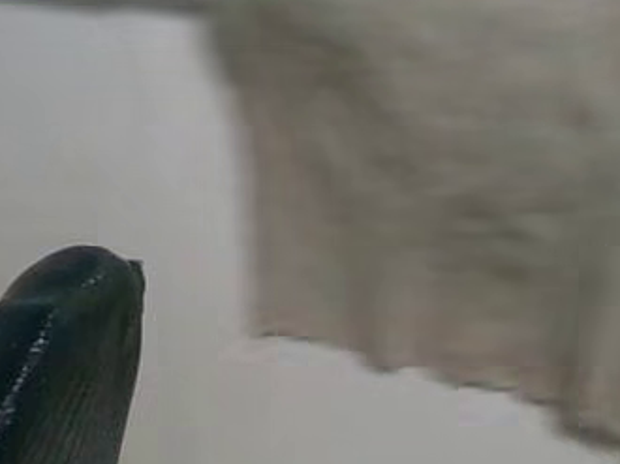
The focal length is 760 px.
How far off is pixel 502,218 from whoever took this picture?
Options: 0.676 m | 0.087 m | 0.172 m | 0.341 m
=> 0.341 m
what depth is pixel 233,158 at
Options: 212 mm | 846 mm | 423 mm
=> 423 mm
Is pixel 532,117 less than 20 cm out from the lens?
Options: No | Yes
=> No
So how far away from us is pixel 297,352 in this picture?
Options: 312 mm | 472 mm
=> 472 mm
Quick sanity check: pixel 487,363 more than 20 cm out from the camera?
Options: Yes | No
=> Yes
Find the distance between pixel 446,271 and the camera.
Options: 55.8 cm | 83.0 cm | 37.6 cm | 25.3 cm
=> 37.6 cm
